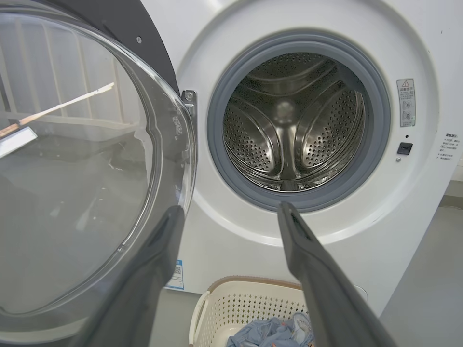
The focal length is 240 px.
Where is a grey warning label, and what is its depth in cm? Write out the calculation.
Pixel: (403, 83)
Edge pixels: (405, 79), (409, 126)
Size in pixels = √((409 − 405)² + (126 − 79)²) = 47 px
Actual size ≈ 7.9 cm
Distance = focal length × actual size / size in pixels = 240 × 7.9 / 47 = 40.3 cm
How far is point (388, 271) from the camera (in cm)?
50.5
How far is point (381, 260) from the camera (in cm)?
49.5
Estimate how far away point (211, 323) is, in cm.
49.9
